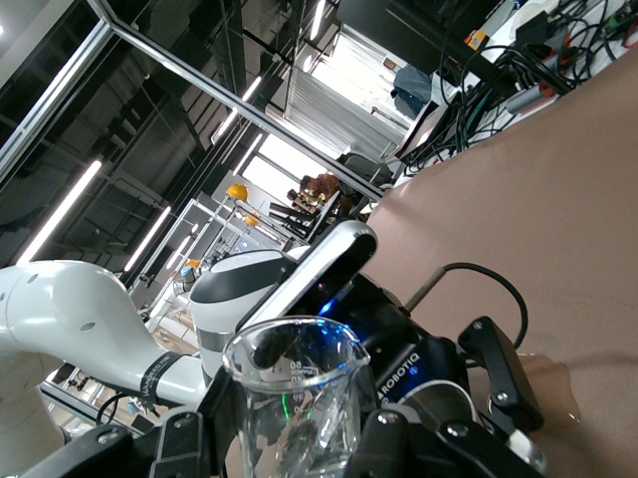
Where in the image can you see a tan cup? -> not in frame
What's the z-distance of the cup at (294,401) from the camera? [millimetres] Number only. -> 134
